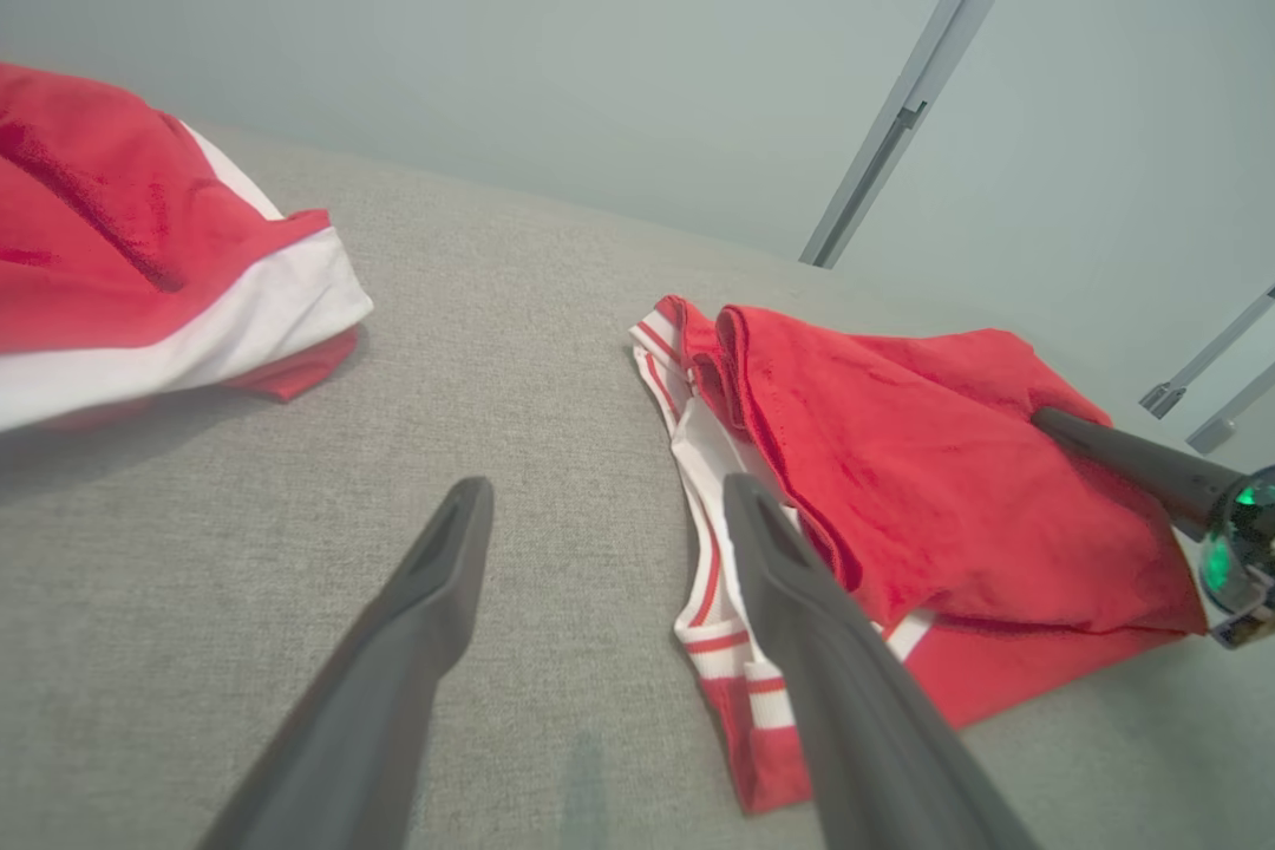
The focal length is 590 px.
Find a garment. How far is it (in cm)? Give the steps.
Position in the image: (1002, 556)
Endpoints: (816, 328), (979, 719)
Apparent size = sqrt((979 - 816)^2 + (719 - 328)^2) = 424 px
True size ≈ 15.3 cm
Distance from the camera = focal length * true size / apparent size = 590 * 15.3 / 424 = 21.3 cm
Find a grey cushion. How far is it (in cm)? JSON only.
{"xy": [126, 570], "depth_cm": 14.5}
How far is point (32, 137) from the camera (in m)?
0.16
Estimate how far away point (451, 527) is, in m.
0.09
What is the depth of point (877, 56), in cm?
66.8
